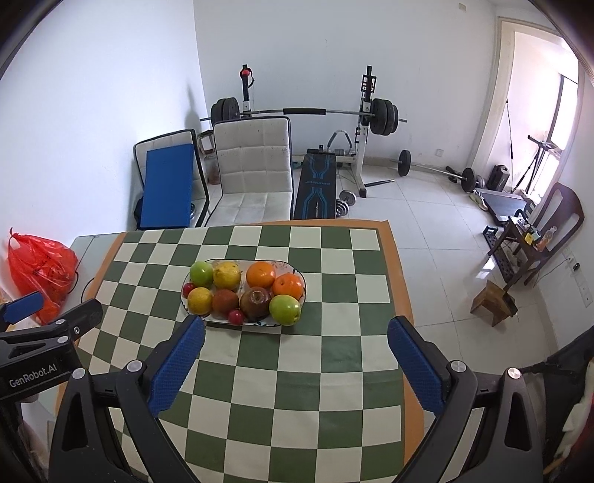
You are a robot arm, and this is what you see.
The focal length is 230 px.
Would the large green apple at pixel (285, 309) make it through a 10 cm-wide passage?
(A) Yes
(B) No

A

